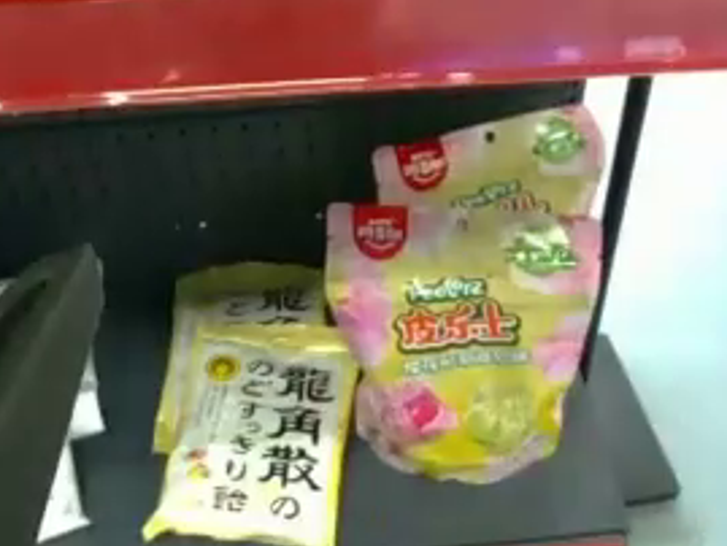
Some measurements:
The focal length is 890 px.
- Swinging the camera to the right, is the pink-green bag at (482, 306) lost from view earlier or later than the middle of the current shot?
A: later B: earlier
- A
- To retreat from the pink-green bag at (482, 306), should a gripper at the image's centre head right or left in the picture?
A: right B: left
- B
